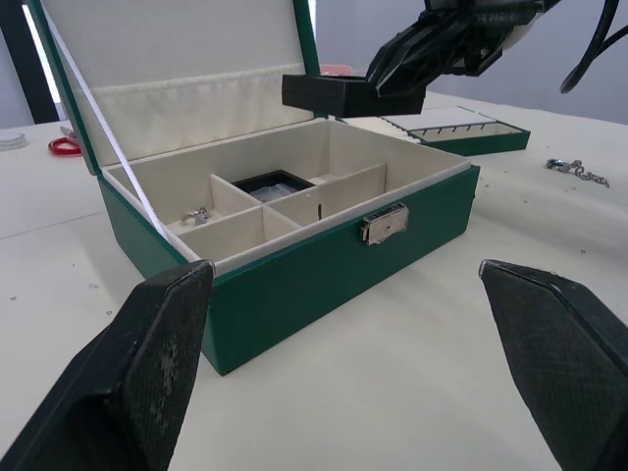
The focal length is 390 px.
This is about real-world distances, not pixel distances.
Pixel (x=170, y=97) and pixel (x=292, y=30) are 15 cm apart.
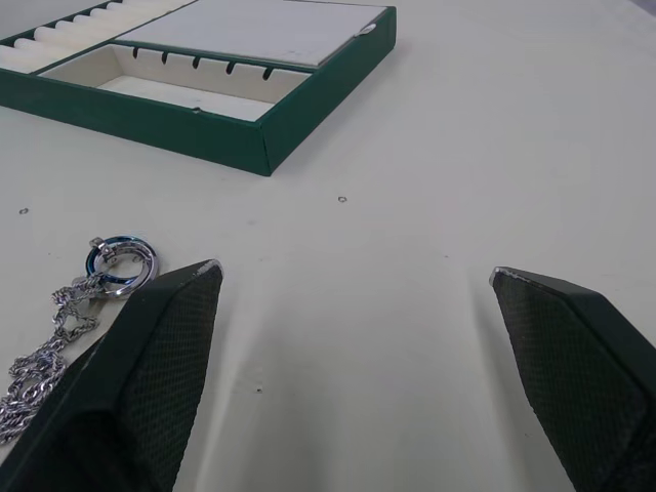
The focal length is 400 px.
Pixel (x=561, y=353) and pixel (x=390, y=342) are 5 cm apart.
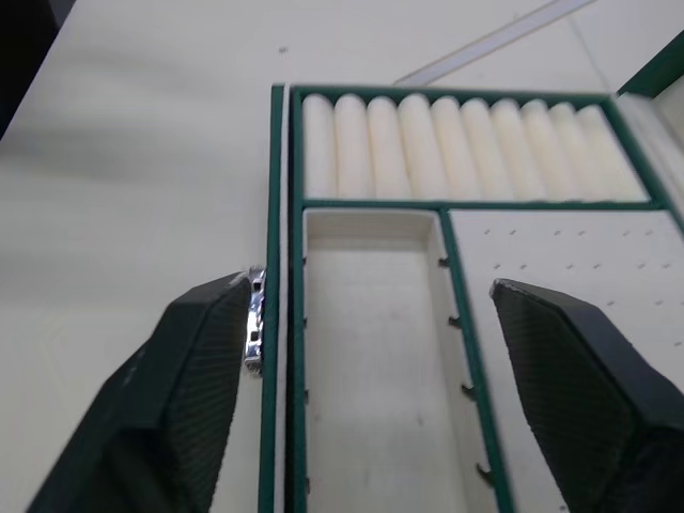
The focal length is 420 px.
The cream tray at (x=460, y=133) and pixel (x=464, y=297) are 8 cm apart.
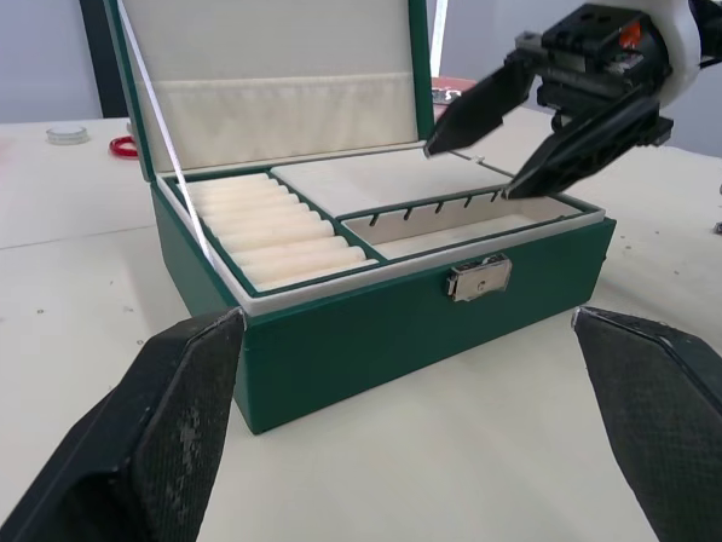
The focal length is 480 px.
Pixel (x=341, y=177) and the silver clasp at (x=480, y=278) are 13 cm apart.
